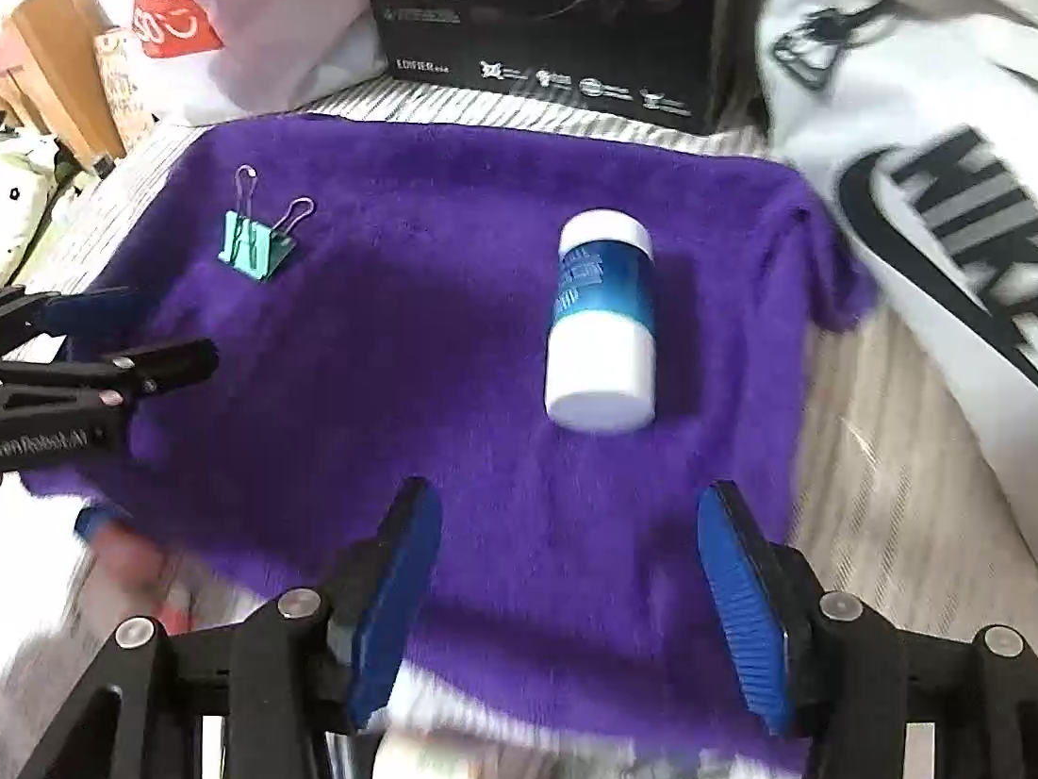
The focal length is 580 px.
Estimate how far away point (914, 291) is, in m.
0.193
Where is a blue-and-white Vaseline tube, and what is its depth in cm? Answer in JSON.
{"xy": [603, 322], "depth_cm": 19.1}
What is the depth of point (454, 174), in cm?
26.6
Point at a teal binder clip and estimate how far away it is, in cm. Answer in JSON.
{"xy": [257, 246], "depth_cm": 25.4}
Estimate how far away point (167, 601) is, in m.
0.176
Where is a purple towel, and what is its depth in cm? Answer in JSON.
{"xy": [418, 364], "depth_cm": 22.7}
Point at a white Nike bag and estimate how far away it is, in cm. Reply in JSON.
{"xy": [1030, 232], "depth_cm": 13.7}
